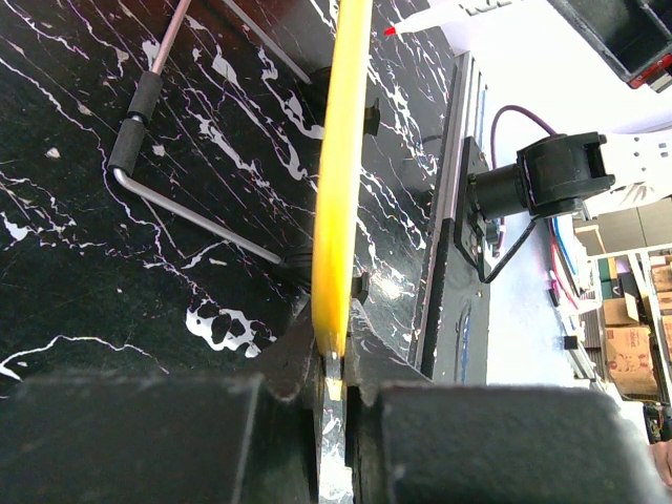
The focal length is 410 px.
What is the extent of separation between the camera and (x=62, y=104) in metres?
0.176

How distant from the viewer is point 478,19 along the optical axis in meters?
0.635

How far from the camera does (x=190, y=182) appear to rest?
0.219 meters

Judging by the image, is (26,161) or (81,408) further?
(26,161)

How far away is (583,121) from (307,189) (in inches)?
31.18

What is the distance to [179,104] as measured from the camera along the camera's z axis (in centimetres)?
22.2

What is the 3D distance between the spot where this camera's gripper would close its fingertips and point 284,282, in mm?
114

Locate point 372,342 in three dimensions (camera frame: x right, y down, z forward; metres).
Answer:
(0.009, 0.022, 0.104)

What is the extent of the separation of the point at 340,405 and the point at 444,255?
223 mm

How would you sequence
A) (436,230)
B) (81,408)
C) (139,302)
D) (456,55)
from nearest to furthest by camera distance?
(81,408) < (139,302) < (436,230) < (456,55)

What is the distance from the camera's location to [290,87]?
300 millimetres

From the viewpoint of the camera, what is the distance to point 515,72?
0.735 metres

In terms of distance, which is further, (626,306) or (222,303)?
(626,306)

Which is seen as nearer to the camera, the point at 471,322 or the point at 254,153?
the point at 254,153

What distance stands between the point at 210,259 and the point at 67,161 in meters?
0.079

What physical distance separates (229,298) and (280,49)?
0.191m

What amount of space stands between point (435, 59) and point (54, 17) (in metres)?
0.482

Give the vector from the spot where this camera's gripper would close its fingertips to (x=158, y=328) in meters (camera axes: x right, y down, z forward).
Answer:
(-0.082, 0.014, 0.040)

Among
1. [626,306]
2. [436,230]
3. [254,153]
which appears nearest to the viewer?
[254,153]

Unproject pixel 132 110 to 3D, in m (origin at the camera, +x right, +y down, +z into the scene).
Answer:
(-0.099, -0.070, 0.197)

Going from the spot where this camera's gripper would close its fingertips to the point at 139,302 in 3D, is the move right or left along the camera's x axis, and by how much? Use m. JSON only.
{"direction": "left", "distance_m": 0.088}

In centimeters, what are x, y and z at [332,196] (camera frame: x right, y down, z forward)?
(-0.1, -1.2, 8.7)

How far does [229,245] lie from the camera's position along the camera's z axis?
0.757ft

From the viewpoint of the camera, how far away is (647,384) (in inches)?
124.32

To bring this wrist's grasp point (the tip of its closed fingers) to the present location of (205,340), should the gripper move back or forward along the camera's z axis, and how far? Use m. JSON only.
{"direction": "forward", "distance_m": 0.058}

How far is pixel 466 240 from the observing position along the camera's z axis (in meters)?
0.485

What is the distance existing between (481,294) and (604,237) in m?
3.564
